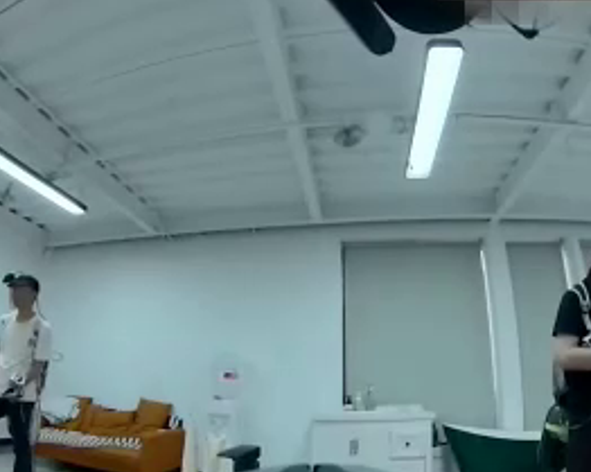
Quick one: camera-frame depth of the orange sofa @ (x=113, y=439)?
98.3 inches
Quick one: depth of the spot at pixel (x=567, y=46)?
62.4 inches
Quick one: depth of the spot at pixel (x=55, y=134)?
91.9 inches
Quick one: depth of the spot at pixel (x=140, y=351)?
129.3 inches
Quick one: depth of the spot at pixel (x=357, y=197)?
133.3 inches
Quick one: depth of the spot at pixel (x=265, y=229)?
143.8 inches
